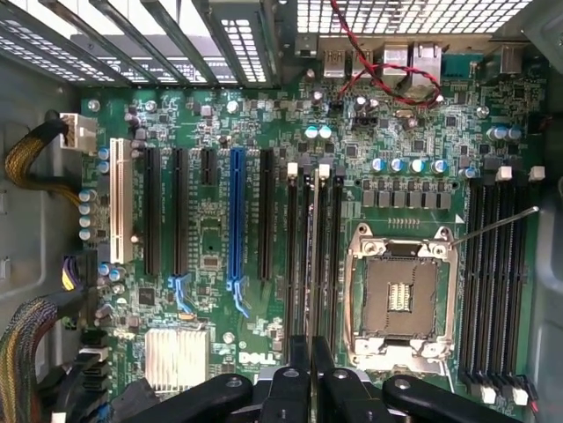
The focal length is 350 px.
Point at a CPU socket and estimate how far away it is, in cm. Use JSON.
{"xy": [399, 295], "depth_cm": 24.5}
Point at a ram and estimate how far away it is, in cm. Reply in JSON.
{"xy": [313, 264], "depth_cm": 24.5}
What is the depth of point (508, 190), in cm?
23.2
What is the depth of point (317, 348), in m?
0.126
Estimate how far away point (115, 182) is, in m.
0.235
